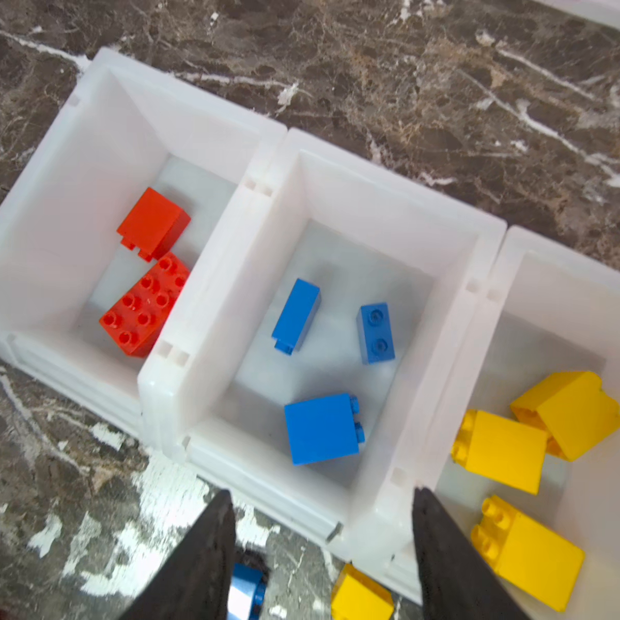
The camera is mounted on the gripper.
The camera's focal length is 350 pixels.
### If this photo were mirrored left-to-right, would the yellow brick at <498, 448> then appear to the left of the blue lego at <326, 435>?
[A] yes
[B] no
A

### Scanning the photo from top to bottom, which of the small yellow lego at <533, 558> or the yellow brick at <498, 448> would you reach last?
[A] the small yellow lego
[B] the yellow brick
A

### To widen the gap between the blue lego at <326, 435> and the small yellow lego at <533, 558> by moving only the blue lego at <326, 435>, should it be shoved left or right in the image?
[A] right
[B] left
B

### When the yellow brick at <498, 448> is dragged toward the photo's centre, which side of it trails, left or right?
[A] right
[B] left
A

